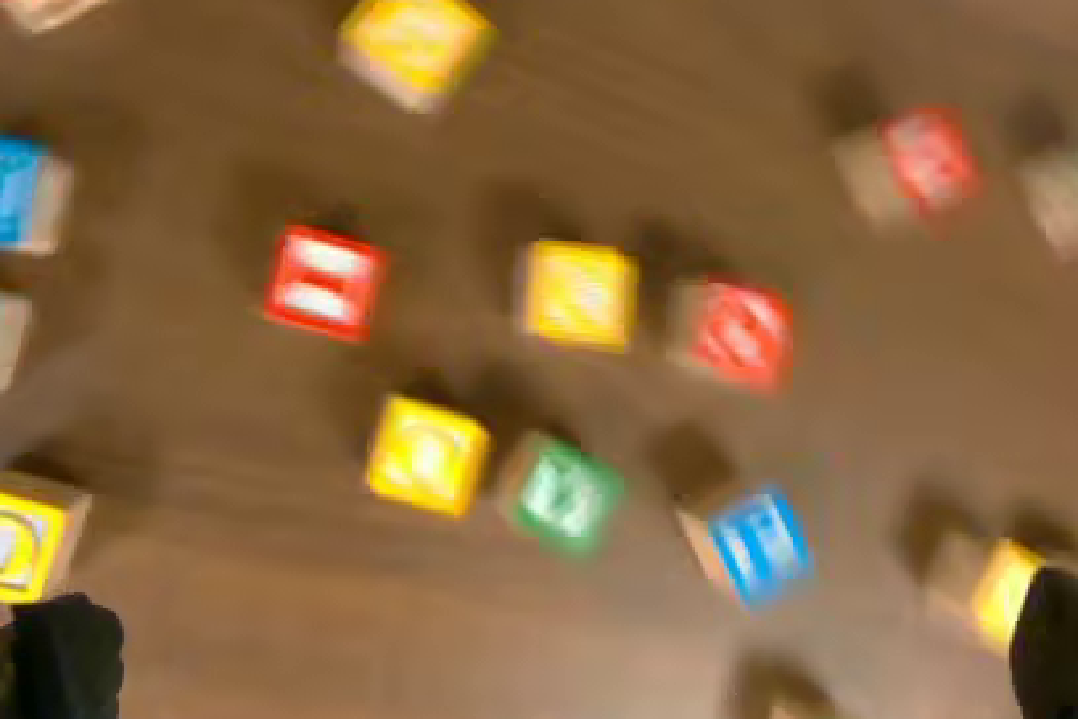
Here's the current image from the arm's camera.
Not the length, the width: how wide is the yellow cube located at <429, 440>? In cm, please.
About 3.5 centimeters.
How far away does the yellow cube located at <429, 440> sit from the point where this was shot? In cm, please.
About 27.8 centimeters.
